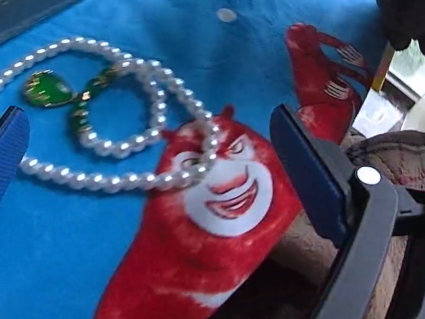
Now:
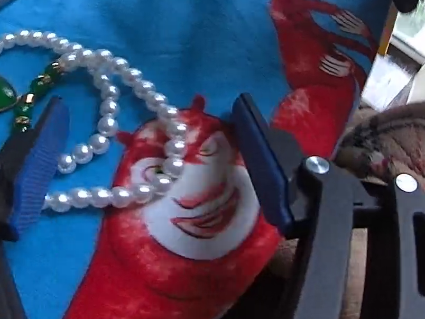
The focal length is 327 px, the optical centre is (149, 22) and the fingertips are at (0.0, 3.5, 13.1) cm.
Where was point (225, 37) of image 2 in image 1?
[249, 59]
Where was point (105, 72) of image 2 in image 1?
[154, 79]
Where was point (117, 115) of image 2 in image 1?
[166, 115]
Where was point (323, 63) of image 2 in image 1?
[327, 87]
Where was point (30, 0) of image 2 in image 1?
[81, 10]
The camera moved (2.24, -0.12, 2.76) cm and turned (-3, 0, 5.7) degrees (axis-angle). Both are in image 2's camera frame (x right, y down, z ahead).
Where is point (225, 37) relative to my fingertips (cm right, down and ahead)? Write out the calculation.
In image 1: (249, 59)
Lens distortion: too large to triangulate
Estimated depth ~ 15.0 cm
Right of the camera = (x - centre x) * depth / focal length = (225 - 149) * 15.0 / 327 = 3.5 cm
Down from the camera = (y - centre y) * depth / focal length = (37 - 22) * 15.0 / 327 = 0.7 cm
From the fingertips = (right, down, depth) - fingertips = (3.5, 0.7, 15.0) - (0.0, 3.5, 13.1) = (3.5, -2.8, 1.9) cm
Would closing now pinch that exact spot? no
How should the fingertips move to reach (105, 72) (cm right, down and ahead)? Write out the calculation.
In image 1: (154, 79)
Lens distortion: small
Corrected for the turn = (154, 79) rotated by (3, 0, -5.7) degrees = (159, 61)
Disparity in x = 159 - 105 = 54 px
Pixels from centre = 159 - 149 = 10 px
Depth = (focal length * move right - pixels from centre * move ahead) / disparity = (327 * 2.24 - 10 * 2.76) / 54 = (732.48 - 27.6) / 54 = 704.88 / 54 = 13.1 cm
Right of the camera = (x - centre x) * depth / focal length = (105 - 149) * 13.1 / 327 = -1.8 cm
Down from the camera = (y - centre y) * depth / focal length = (72 - 22) * 13.1 / 327 = 2.0 cm
From the fingertips = (right, down, depth) - fingertips = (-1.8, 2.0, 13.1) - (0.0, 3.5, 13.1) = (-1.8, -1.5, 0.0) cm
Would closing now pinch that exact spot? maybe
